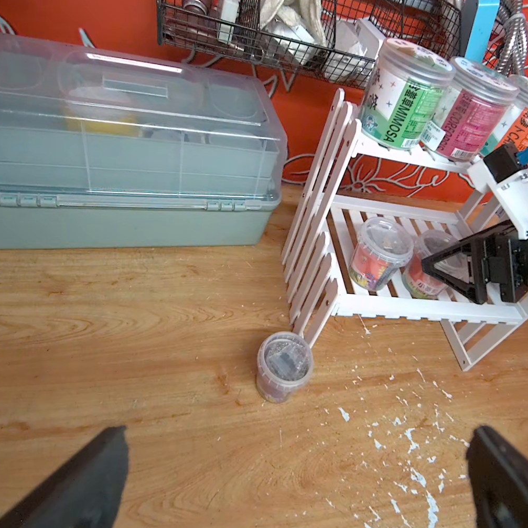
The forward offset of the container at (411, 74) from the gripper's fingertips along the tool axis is 32.3 centimeters.
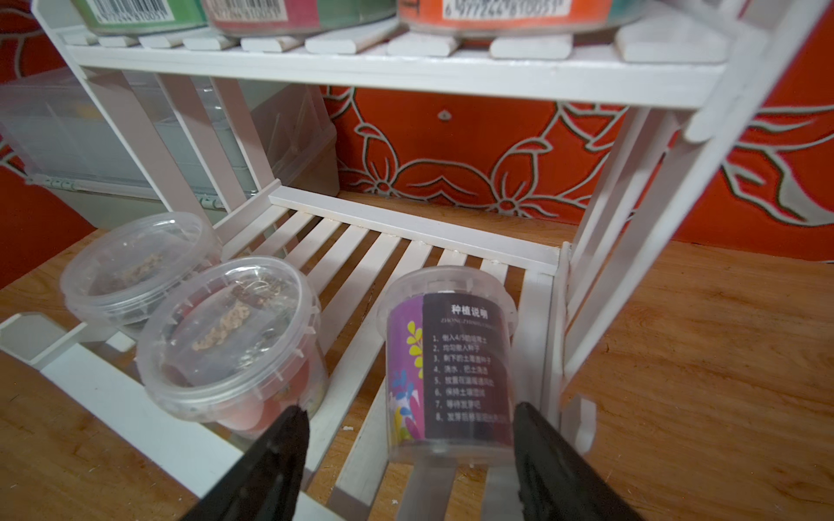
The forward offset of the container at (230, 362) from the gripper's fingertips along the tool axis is 2.2 centimeters.
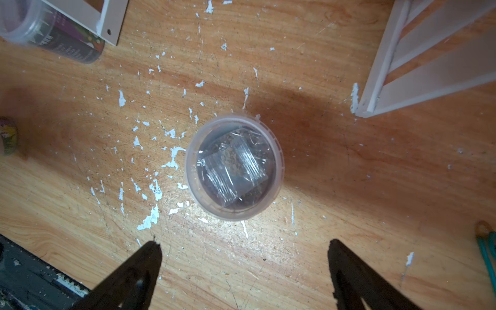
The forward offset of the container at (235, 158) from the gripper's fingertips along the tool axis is 4.3 centimeters.
